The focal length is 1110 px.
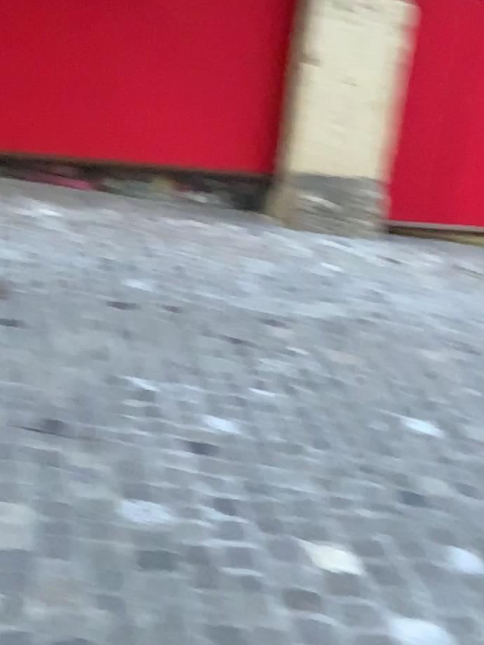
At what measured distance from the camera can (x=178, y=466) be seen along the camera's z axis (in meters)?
3.01

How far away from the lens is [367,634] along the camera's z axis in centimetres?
240

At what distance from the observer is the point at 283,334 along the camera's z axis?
4.23 meters

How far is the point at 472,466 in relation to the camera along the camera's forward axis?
3.38 m

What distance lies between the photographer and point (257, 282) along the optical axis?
15.8ft

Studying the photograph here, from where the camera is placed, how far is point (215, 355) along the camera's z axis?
12.8 ft

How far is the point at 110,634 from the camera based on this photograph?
2225mm

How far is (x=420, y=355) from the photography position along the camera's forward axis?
14.1 ft

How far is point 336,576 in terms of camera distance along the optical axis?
8.56 ft
